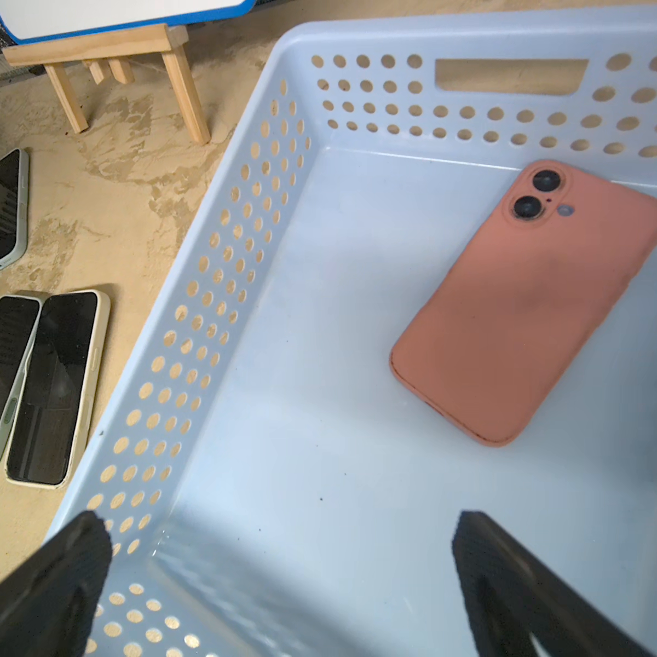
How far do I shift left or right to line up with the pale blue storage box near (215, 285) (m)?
left by 0.042 m
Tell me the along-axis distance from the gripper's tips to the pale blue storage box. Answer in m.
0.154 m
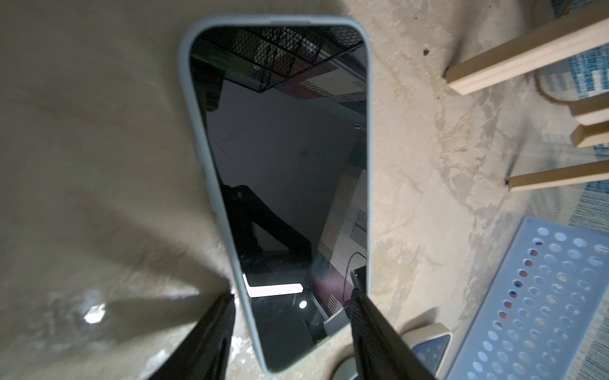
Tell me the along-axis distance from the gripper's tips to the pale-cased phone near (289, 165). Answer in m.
0.018 m
